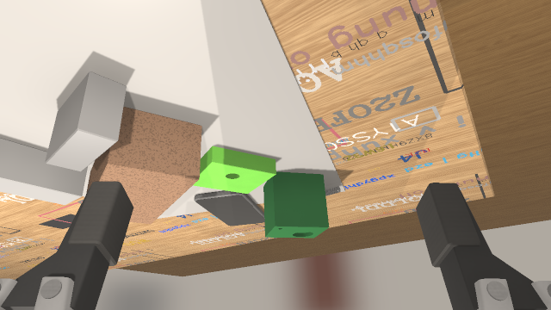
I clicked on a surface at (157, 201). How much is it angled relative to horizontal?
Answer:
roughly 0°
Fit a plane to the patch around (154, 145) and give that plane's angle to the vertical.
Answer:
roughly 0°
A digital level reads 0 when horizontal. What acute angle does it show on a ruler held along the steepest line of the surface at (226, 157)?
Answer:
roughly 90°
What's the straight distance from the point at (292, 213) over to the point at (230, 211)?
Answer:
roughly 14.8 cm
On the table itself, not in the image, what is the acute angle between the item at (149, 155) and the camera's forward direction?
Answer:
roughly 33°
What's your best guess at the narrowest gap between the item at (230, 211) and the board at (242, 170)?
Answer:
roughly 3.0 cm
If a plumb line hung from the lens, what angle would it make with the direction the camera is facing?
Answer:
roughly 64°
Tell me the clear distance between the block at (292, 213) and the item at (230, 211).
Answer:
roughly 2.7 cm
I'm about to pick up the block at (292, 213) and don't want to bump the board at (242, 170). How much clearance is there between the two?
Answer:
roughly 1.4 cm
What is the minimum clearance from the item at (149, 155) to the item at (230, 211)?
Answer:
roughly 6.3 cm
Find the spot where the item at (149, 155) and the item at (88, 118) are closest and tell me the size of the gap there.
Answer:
roughly 0.5 cm
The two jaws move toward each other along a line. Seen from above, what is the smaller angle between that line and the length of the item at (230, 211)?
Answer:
roughly 77°
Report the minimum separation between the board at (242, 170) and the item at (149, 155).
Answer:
roughly 2.4 cm
